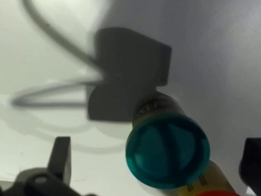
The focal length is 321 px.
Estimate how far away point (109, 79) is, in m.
0.238
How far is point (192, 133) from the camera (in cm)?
19.8
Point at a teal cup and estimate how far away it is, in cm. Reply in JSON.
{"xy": [167, 150], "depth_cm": 20.3}
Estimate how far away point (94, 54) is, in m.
0.230
